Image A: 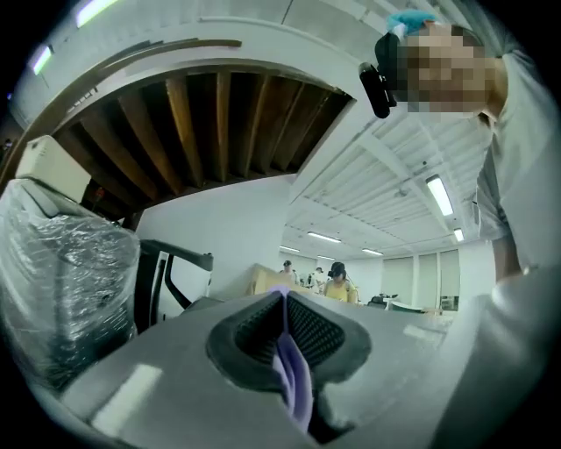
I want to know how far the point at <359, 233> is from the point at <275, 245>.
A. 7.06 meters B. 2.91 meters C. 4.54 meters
B
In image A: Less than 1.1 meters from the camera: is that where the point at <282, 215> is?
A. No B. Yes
A
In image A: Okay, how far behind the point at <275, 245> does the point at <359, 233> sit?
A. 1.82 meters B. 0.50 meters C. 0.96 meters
A
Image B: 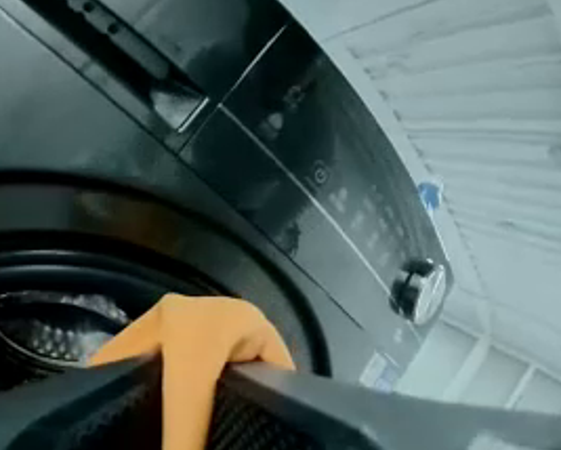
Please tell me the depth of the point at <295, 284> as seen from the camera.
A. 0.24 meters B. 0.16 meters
A
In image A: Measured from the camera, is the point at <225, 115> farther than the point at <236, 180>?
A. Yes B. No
B
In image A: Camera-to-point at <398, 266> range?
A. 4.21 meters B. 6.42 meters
A
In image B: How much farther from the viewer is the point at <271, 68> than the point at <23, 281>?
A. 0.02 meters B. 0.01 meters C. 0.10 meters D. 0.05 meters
D
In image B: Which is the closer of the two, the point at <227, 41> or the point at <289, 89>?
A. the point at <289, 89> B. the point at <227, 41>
B
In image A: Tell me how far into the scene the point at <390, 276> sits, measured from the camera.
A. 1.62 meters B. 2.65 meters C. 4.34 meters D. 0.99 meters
C
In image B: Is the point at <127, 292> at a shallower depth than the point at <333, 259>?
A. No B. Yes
B
